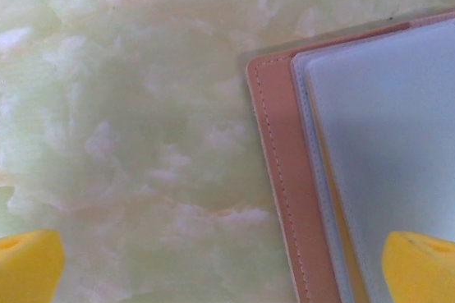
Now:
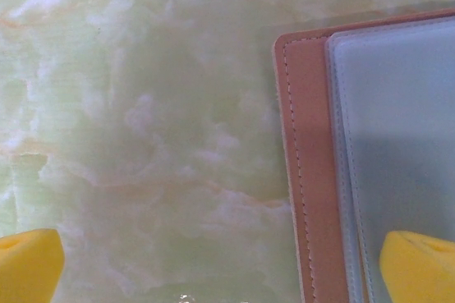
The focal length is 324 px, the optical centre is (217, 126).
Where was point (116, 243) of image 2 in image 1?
[85, 262]
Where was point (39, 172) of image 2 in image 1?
[8, 203]
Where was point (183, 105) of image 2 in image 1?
[137, 130]
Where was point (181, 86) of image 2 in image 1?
[135, 113]
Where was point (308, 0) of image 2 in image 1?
[241, 29]
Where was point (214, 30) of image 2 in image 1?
[161, 61]
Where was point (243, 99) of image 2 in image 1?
[190, 121]
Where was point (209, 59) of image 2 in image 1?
[157, 87]
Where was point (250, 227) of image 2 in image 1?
[205, 236]
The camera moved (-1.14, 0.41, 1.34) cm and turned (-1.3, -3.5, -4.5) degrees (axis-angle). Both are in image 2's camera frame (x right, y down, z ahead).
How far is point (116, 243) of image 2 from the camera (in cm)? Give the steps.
Match in image 1: (85, 262)
Lens distortion: small
With the camera's turn undone = (85, 262) rotated by (1.3, 3.5, 4.5) degrees = (99, 241)
Parallax in x = 99 - 116 = -17 px
Pixels from centre = 99 - 217 = -118 px
Depth = (focal length * move right - pixels from centre * move ahead) / parallax = (324 * (-1.14) - (-118) * 1.34) / (-17) = (-369.36 - (-158.12)) / (-17) = -211.24 / (-17) = 12.4 cm
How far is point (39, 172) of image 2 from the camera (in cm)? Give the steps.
Match in image 1: (8, 203)
Lens distortion: small
With the camera's turn undone = (8, 203) rotated by (1.3, 3.5, 4.5) degrees = (31, 177)
Parallax in x = 31 - 39 = -8 px, too small to triangulate
Estimated depth ~ 12.4 cm
